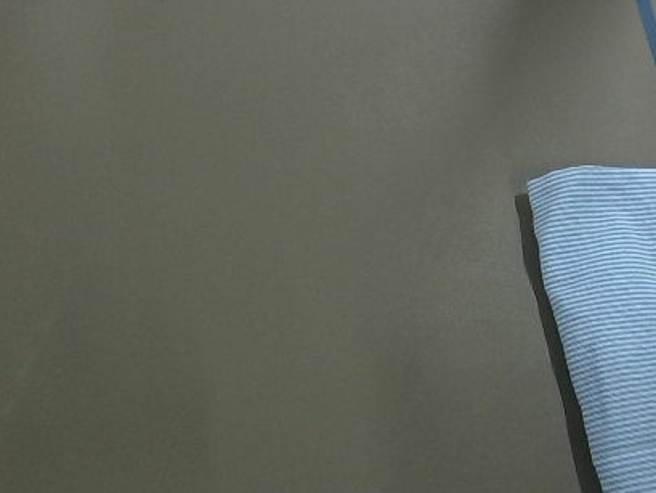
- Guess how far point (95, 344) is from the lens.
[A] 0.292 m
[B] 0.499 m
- A
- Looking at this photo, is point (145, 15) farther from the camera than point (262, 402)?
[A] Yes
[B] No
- A
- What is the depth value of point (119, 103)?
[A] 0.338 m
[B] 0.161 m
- A
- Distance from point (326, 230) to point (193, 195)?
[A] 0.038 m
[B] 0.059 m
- B
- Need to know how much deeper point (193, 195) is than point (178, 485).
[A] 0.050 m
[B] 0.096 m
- A
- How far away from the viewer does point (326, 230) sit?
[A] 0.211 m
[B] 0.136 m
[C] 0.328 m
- C
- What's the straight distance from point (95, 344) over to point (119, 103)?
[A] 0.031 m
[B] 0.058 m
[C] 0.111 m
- C
